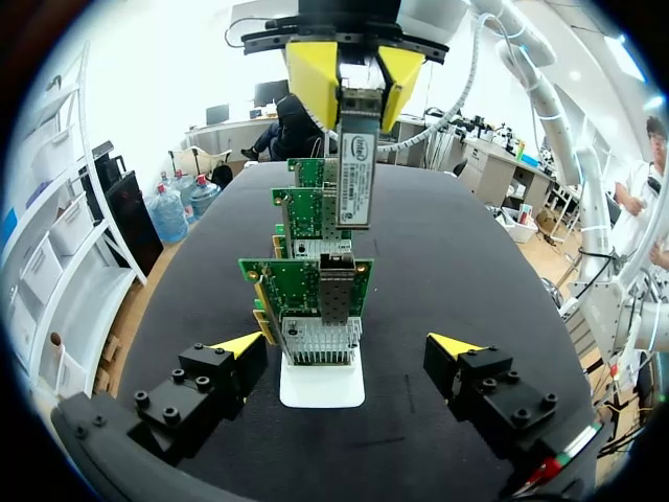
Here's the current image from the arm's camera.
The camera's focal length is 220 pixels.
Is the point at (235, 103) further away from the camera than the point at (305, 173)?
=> Yes
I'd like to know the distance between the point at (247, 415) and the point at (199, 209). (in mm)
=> 1581
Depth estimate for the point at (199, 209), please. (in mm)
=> 1312
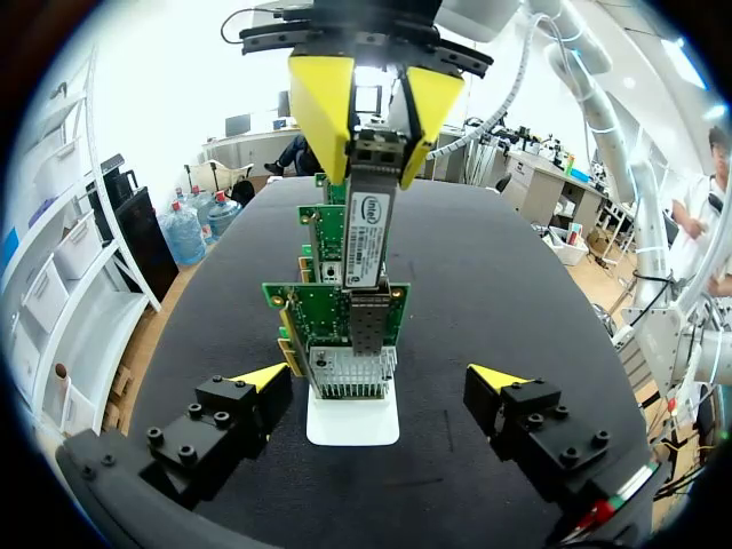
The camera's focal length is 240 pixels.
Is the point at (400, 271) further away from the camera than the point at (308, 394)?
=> Yes
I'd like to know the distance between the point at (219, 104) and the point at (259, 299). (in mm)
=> 3147
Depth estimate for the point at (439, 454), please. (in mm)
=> 163
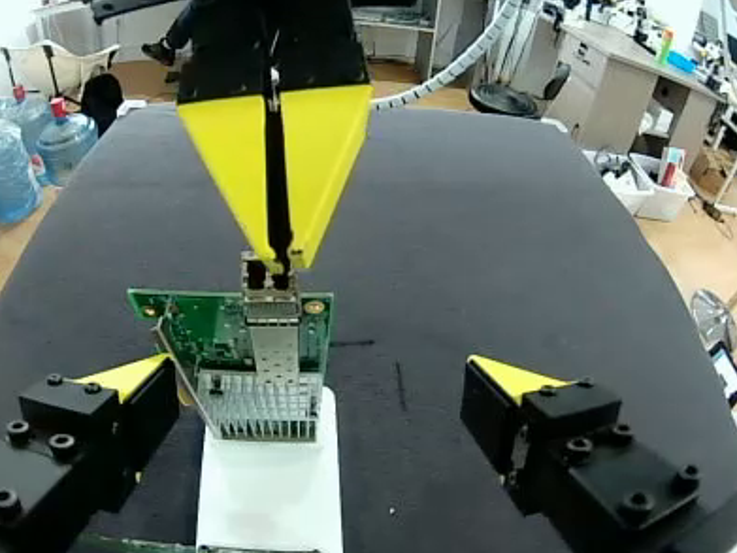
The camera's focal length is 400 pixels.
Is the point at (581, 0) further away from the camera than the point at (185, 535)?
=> Yes
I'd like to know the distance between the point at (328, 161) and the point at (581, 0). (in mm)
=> 2200
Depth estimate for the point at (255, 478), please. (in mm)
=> 196
